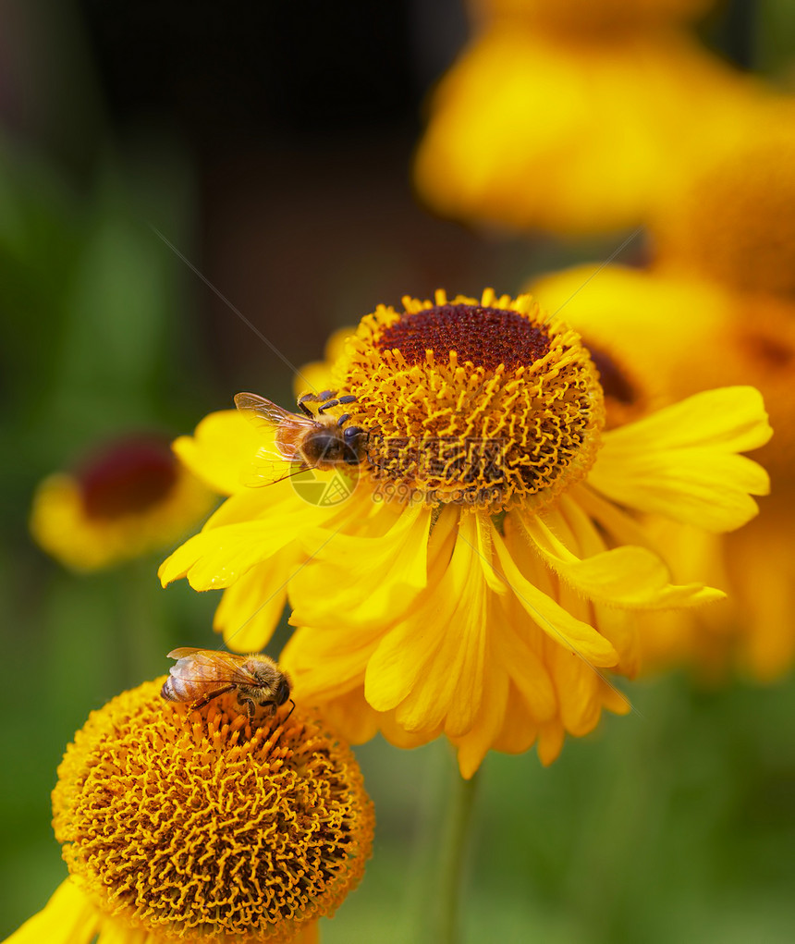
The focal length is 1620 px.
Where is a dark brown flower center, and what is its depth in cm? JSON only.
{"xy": [468, 336], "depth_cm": 14.3}
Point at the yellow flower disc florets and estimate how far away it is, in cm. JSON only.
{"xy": [473, 400], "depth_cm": 14.2}
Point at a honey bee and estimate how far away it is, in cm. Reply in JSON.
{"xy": [305, 434], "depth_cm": 14.3}
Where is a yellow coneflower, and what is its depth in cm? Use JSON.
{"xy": [471, 531], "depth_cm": 14.2}
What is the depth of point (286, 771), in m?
0.133
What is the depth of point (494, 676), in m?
0.136
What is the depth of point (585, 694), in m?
0.136
